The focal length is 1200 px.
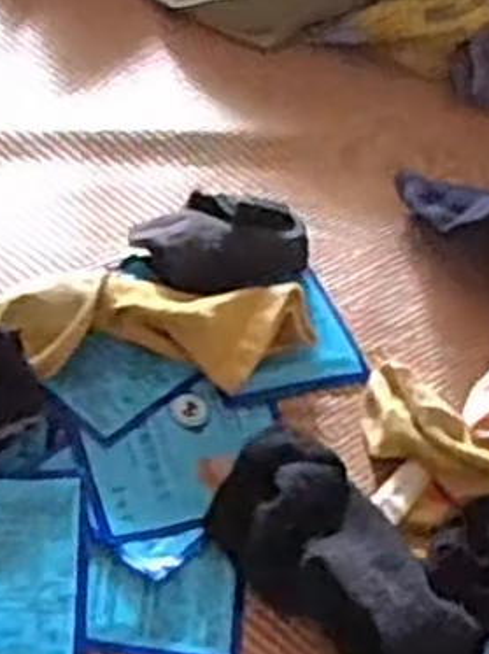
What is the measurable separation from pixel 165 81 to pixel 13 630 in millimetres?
404

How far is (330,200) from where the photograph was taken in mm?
753

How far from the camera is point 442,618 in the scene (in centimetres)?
51.5

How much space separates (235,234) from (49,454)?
15.6cm

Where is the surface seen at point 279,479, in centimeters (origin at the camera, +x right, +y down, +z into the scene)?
(1.6, 7.0, 56.4)

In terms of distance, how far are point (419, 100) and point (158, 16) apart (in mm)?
193

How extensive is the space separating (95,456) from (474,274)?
26.2 cm

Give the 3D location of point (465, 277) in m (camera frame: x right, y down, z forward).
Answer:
(0.131, -0.030, 0.715)

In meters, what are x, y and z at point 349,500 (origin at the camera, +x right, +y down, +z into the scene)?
(0.050, 0.081, 0.576)

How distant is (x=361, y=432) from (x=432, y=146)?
0.860 ft

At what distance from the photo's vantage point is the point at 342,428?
0.633 meters

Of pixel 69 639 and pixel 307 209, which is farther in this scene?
pixel 307 209

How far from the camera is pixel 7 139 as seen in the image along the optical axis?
0.726m

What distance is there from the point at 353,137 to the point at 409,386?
0.765ft

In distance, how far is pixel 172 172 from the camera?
2.417 ft

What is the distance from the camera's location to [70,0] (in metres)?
0.832

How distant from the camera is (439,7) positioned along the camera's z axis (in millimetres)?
815

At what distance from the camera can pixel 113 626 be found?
0.543 m

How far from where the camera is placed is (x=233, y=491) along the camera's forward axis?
56.5 cm
